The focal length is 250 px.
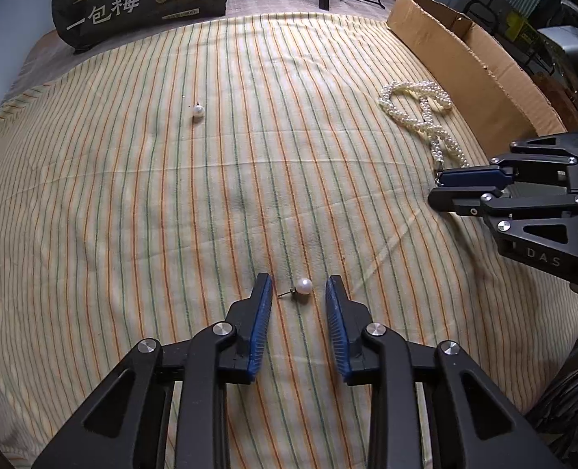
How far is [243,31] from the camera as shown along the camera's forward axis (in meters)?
0.189

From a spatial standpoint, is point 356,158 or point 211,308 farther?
point 356,158

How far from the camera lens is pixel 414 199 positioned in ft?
0.484

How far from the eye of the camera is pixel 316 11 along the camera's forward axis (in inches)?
8.97

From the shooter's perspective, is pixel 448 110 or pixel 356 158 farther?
pixel 448 110

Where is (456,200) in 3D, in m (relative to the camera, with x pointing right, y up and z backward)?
(0.108, 0.021, -0.135)

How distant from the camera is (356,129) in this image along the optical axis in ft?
0.522

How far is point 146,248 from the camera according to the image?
0.121 m

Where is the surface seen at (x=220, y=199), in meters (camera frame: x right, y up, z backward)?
(-0.038, 0.019, -0.134)

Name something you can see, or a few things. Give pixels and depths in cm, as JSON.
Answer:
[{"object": "pearl earring", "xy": [303, 286], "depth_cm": 12.2}, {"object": "cardboard box", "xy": [466, 64], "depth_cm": 14.5}]

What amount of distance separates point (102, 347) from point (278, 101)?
0.195 meters

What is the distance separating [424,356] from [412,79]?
0.243 meters

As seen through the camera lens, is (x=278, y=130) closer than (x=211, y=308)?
No

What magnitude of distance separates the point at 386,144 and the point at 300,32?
16.0 centimetres

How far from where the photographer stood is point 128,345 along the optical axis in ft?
0.342

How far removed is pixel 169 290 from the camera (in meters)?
0.117

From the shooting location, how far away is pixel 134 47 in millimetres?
171
